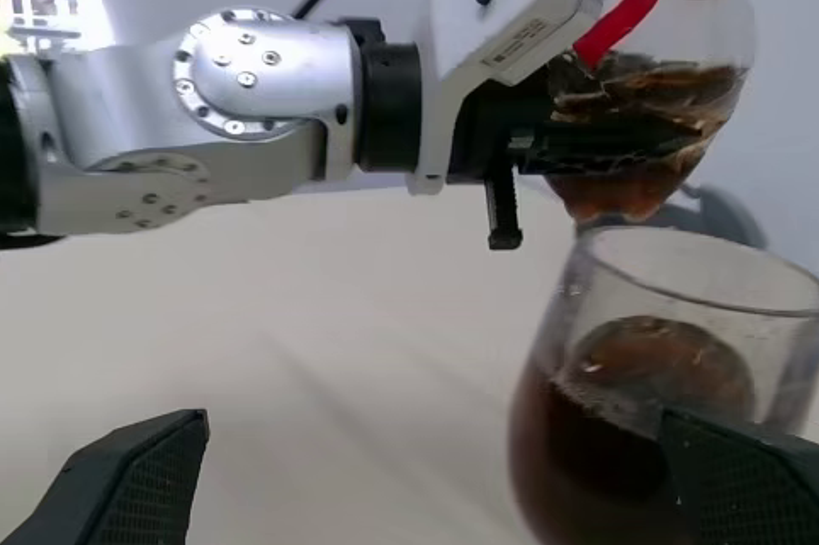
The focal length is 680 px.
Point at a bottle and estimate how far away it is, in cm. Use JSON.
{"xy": [621, 162], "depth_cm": 26.4}
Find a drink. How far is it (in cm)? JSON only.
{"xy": [655, 112], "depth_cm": 24.5}
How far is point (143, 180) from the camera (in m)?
0.23
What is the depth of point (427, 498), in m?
0.34
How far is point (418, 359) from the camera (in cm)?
46.0
